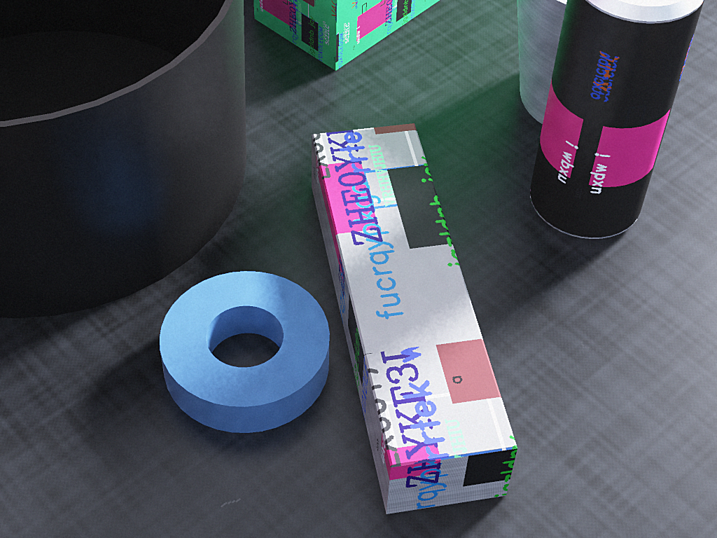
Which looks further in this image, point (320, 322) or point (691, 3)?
point (320, 322)

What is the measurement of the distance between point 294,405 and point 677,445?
157 mm

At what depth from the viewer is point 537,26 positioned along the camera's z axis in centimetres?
57.6

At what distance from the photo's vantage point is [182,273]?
55.4 cm

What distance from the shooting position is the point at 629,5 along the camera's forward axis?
47.4cm

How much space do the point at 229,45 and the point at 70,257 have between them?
0.110m

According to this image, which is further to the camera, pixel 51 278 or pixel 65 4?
pixel 65 4

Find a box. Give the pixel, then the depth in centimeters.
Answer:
(409,323), 49.4 centimeters

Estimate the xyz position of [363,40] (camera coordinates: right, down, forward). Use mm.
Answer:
(3, -121, 650)

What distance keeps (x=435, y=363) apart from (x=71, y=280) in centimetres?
16.0

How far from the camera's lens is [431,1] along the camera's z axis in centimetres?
68.0

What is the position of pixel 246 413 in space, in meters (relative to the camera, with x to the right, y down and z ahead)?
(-0.045, 0.058, 0.490)

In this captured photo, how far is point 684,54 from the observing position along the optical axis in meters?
0.499

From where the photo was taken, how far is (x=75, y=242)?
504mm

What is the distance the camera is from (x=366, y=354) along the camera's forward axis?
19.02 inches

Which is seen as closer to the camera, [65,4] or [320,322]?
[320,322]

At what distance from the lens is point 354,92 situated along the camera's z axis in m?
0.636

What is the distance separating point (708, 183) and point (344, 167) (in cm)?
18.5
